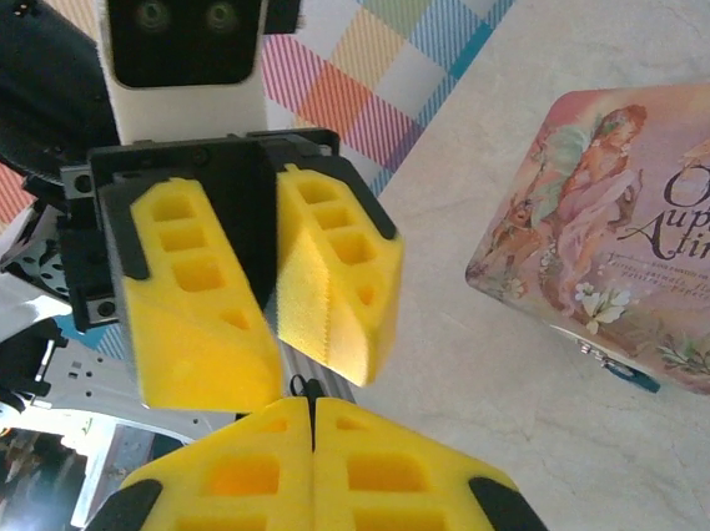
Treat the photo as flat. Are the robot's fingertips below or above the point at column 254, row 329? below
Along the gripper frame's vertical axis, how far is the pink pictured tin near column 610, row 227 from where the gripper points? 61 mm down
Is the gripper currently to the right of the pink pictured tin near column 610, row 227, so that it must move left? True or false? false
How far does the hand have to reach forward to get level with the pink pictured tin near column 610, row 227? about 225 mm
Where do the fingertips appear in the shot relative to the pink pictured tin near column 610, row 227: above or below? below
